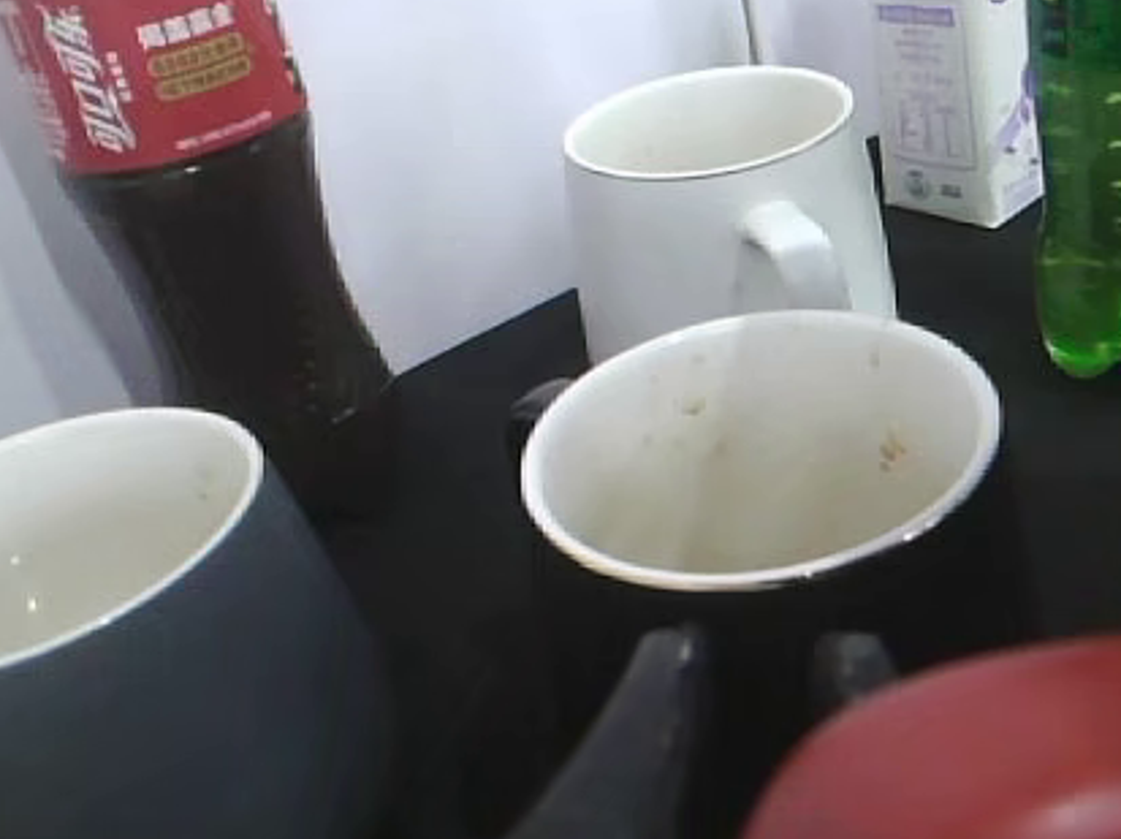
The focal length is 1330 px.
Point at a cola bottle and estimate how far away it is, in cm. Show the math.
Position in the image: (199, 175)
Opposite edges: (56, 164), (303, 82)
Size in the image = √((303 − 56)² + (164 − 82)²) = 260 px
Physical size ≈ 5.8 cm
Depth = focal length × physical size / size in the image = 1330 × 5.8 / 260 = 29.7 cm
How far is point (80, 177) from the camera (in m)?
0.310
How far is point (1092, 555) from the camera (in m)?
0.301
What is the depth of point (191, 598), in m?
0.212
